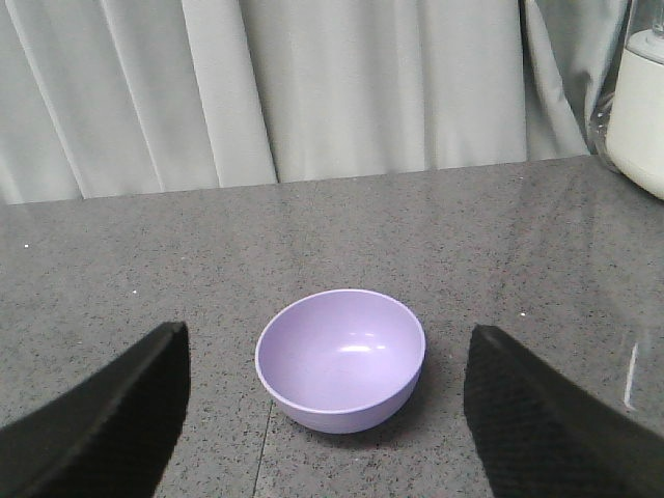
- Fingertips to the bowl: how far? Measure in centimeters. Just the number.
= 33.9
